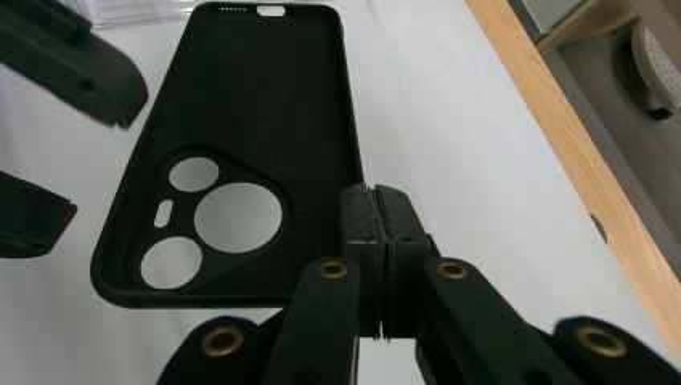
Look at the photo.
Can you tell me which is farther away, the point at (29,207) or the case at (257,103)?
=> case at (257,103)
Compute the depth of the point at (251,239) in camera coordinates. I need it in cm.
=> 24.7
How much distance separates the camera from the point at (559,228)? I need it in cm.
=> 33.3
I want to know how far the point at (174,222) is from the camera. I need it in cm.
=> 9.4
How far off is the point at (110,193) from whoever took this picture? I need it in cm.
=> 23.0
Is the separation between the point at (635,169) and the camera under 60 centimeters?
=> nope
